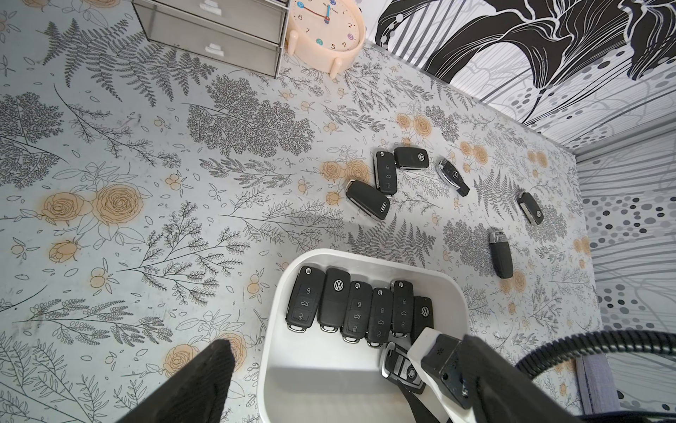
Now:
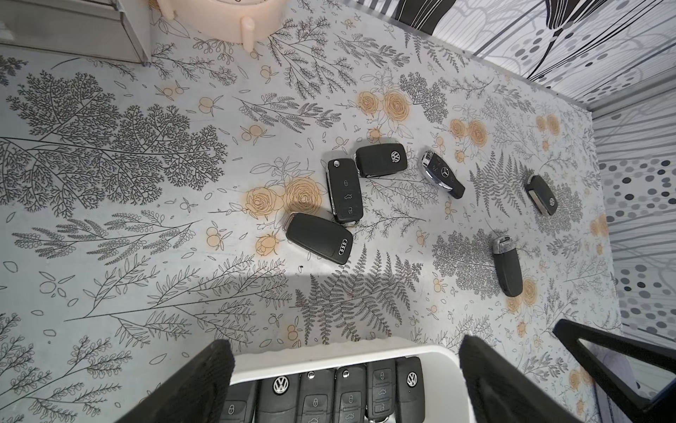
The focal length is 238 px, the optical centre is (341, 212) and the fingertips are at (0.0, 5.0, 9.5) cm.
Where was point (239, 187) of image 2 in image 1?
[319, 158]
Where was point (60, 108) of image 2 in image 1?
[230, 95]
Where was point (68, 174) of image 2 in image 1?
[229, 132]
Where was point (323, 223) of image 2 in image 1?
[370, 189]
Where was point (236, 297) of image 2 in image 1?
[312, 227]
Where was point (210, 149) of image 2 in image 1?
[304, 132]
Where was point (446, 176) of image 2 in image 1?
[456, 177]
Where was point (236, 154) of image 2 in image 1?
[319, 138]
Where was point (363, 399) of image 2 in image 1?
[390, 314]
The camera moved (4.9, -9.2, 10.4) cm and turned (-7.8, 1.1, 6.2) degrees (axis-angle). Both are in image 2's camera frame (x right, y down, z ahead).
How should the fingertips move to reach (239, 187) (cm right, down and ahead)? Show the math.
Match in image 1: (319, 158)
Lens distortion: small
With the camera's turn undone = (319, 158) rotated by (7.8, -1.1, -6.2) degrees = (306, 126)
Parallax in x = 306 - 239 = 67 px
Pixels from centre = 306 - 341 = -35 px
Depth = (focal length * move right - pixels from centre * move ahead) / parallax = (238 * 4.9 - (-35) * 10.4) / 67 = (1166.2 - (-364)) / 67 = 1530.2 / 67 = 22.8 cm
Right of the camera = (x - centre x) * depth / focal length = (239 - 341) * 22.8 / 238 = -9.8 cm
Down from the camera = (y - centre y) * depth / focal length = (187 - 212) * 22.8 / 238 = -2.4 cm
From the fingertips = (right, down, depth) - fingertips = (-9.8, -2.4, 22.8) - (0.0, 5.0, 9.5) = (-9.8, -7.4, 13.3) cm
Is that point where the fingertips would close? no
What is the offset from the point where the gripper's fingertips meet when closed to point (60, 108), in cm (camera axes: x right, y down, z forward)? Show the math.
Match in image 1: (230, 95)
Lens distortion: small
With the camera's turn undone = (230, 95) rotated by (7.8, -1.1, -6.2) degrees = (200, 65)
Parallax in x = 200 - 60 = 140 px
Pixels from centre = 200 - 341 = -141 px
Depth = (focal length * move right - pixels from centre * move ahead) / parallax = (238 * 4.9 - (-141) * 10.4) / 140 = (1166.2 - (-1466.4)) / 140 = 2632.6 / 140 = 18.8 cm
Right of the camera ~ -22.3 cm
Down from the camera ~ -7.8 cm
From the fingertips = (right, down, depth) - fingertips = (-22.3, -7.8, 18.8) - (0.0, 5.0, 9.5) = (-22.3, -12.8, 9.3) cm
Is that point where the fingertips would close? no
